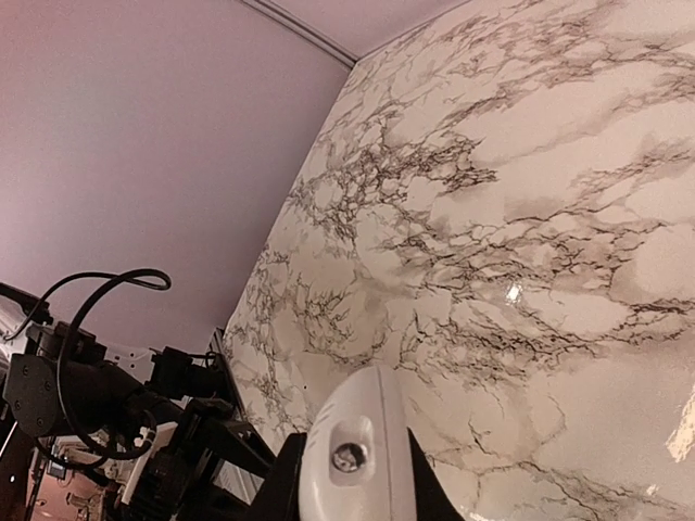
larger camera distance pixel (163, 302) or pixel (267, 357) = pixel (163, 302)
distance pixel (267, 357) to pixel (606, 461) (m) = 0.468
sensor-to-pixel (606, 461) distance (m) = 0.138
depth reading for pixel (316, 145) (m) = 0.756
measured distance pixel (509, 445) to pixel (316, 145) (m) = 0.679
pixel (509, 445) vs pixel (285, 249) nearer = pixel (509, 445)
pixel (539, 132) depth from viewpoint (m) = 0.265
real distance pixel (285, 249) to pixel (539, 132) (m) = 0.472
